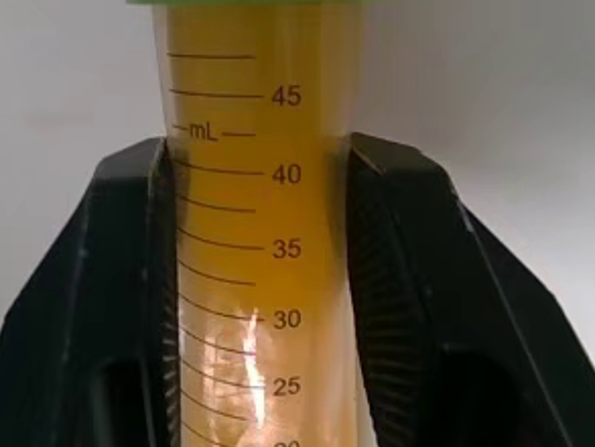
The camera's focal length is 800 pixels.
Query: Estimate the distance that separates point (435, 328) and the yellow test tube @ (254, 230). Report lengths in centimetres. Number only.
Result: 3.2
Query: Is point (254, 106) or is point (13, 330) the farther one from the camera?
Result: point (254, 106)
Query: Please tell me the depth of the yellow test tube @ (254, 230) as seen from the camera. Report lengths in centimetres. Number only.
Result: 9.7
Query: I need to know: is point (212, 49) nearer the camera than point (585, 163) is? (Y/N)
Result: Y
